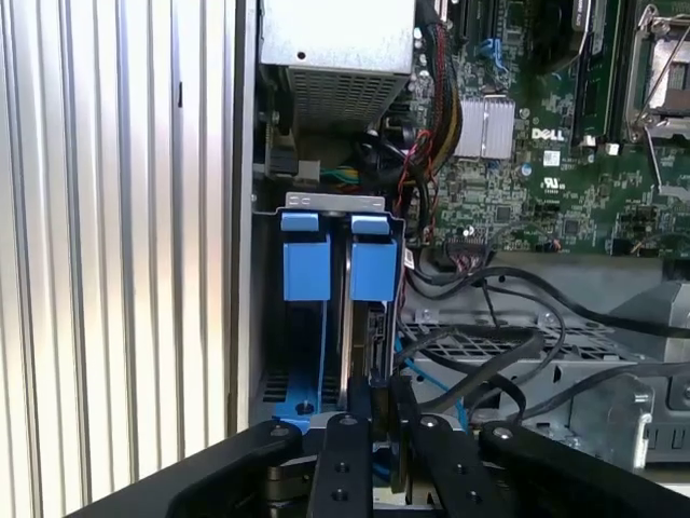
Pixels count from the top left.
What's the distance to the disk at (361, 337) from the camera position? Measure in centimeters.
20.1 cm
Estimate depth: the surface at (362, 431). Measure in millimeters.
102 mm
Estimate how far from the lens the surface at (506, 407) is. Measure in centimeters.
26.6 cm
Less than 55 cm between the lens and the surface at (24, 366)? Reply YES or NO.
YES
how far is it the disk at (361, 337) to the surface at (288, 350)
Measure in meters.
0.143 m
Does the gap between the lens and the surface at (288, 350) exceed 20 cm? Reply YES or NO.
YES
